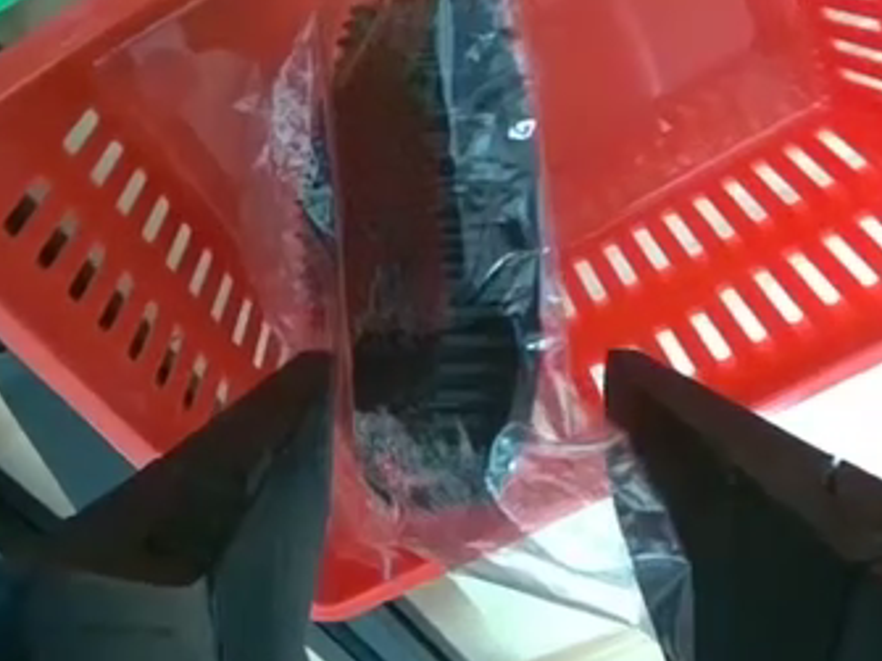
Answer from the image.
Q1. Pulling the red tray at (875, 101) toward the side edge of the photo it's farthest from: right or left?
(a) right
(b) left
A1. (b) left

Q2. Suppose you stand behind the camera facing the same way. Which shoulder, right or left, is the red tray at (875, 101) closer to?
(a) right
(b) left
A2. (a) right

